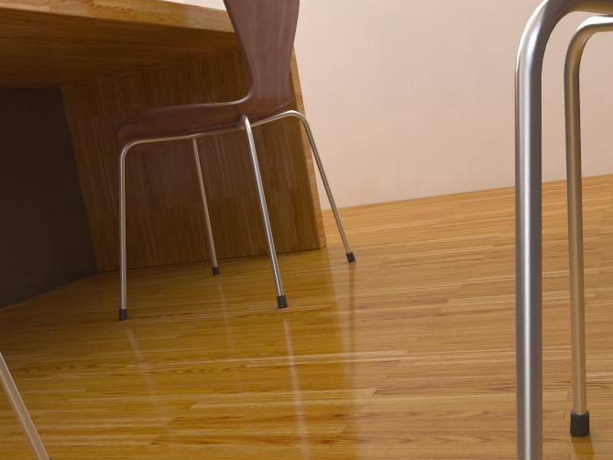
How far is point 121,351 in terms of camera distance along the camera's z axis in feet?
4.55

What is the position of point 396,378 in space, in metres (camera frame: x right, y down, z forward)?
(0.11, 0.18, 1.00)

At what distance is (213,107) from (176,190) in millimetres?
792

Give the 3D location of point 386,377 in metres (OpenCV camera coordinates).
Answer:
(0.10, 0.18, 1.01)

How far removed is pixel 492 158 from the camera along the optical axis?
114 inches

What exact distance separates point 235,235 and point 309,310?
32.6 inches

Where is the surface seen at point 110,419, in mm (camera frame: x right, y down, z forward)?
(-249, 240, 1031)

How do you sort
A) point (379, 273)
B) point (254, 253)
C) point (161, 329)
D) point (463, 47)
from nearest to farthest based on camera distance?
1. point (161, 329)
2. point (379, 273)
3. point (254, 253)
4. point (463, 47)

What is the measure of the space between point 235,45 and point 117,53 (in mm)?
341

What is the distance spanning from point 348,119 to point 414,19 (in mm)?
436

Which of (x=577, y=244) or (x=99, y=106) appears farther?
(x=99, y=106)

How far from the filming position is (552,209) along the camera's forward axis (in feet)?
7.15

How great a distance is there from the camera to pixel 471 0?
283 cm

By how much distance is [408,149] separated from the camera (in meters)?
3.01

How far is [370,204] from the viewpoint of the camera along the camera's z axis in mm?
3069

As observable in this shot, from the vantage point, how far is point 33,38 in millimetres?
1458

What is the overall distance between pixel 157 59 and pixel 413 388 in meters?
1.39

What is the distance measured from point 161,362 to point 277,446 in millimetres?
465

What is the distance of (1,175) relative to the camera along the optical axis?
2.12m

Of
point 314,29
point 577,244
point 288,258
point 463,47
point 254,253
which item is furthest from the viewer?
point 314,29

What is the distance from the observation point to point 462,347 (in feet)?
3.55

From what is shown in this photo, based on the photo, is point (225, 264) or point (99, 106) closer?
point (225, 264)
